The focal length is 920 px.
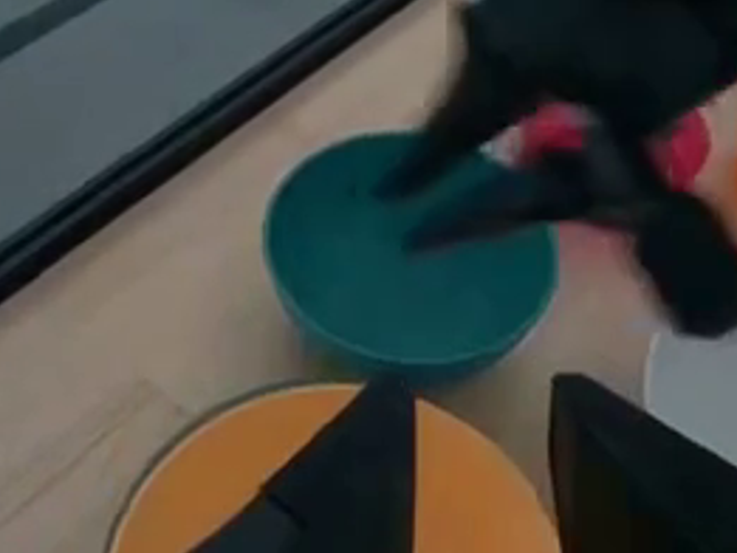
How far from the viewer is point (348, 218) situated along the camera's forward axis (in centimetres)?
51.2

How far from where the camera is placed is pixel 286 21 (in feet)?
5.92

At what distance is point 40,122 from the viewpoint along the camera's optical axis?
160.2cm

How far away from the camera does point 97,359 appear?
0.49 metres

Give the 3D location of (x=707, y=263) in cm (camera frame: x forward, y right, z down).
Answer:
(25.9, 9.7, -0.4)

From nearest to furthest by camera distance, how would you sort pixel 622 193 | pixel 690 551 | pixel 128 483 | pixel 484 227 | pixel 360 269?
1. pixel 690 551
2. pixel 622 193
3. pixel 484 227
4. pixel 128 483
5. pixel 360 269

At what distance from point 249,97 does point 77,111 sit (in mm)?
1123

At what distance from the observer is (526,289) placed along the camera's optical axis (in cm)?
47.0

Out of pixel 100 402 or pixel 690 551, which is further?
pixel 100 402

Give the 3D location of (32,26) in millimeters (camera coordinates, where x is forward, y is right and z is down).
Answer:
(1749, -636, -475)

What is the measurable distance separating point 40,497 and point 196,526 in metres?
0.14

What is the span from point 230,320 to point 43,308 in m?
0.10

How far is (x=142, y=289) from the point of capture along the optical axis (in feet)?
1.71

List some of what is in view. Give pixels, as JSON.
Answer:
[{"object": "teal bowl", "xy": [408, 260]}]

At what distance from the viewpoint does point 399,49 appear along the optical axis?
2.159ft

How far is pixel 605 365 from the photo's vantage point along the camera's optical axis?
0.51m

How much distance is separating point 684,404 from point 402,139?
8.13 inches

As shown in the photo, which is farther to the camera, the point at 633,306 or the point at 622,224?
the point at 633,306
